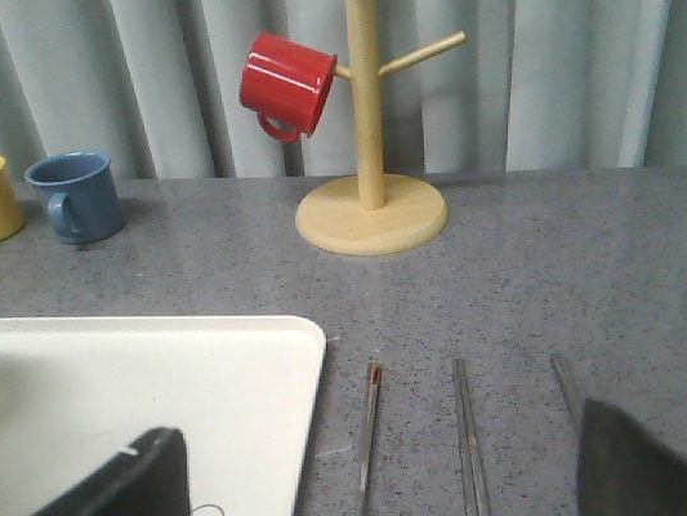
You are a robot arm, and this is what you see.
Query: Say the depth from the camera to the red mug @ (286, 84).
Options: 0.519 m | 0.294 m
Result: 0.519 m
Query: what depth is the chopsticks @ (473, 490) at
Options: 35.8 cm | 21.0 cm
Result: 35.8 cm
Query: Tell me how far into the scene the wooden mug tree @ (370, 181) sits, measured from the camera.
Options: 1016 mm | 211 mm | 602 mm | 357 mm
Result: 602 mm
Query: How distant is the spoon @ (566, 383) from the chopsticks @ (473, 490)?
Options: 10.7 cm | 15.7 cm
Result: 10.7 cm
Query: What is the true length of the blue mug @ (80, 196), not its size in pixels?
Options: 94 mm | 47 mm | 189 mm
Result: 94 mm
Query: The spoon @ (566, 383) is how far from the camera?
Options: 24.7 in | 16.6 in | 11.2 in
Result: 16.6 in
